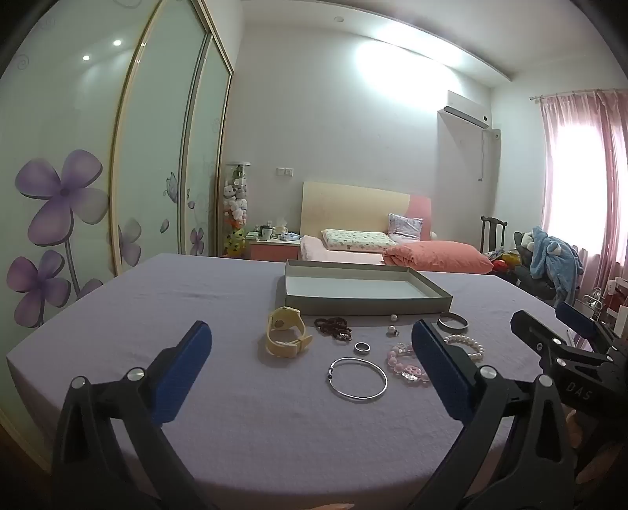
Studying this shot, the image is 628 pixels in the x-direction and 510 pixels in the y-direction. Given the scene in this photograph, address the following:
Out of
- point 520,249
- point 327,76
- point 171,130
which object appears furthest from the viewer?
point 327,76

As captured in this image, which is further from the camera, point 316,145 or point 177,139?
point 316,145

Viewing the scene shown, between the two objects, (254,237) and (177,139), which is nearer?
(177,139)

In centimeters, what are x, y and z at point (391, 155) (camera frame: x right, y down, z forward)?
(86.1, -111.3, 240.1)

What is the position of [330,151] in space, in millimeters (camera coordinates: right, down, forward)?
(179, -1087, 2336)

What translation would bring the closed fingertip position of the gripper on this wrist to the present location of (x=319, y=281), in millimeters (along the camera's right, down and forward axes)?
(14, 24, 414)

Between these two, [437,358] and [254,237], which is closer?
[437,358]

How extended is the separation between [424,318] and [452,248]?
4.339ft

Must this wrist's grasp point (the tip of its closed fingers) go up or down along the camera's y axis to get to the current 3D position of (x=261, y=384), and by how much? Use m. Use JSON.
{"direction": "down", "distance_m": 0.104}

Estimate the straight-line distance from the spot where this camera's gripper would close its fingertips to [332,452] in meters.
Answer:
0.135

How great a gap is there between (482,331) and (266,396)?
385 millimetres

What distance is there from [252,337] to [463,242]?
125.45 inches

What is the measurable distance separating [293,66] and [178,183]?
1845 mm

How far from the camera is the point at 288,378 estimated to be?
0.805 ft

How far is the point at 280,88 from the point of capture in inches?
82.77

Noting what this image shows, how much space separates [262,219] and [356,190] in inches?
39.84

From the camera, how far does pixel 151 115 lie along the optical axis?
88.7 centimetres

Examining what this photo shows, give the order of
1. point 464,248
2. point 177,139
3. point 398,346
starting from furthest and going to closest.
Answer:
point 464,248, point 177,139, point 398,346

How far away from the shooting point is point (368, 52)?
2.039 metres

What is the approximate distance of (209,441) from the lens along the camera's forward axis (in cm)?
14.6

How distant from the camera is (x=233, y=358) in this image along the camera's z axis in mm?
265

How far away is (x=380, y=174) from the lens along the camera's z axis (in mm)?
2442

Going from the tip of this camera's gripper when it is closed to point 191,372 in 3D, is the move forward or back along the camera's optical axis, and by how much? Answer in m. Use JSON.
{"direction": "back", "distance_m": 0.051}

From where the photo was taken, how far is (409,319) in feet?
1.313

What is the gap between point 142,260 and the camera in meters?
1.051

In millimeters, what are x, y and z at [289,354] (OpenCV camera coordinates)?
(-29, 120, 278)

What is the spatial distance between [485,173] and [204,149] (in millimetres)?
3394
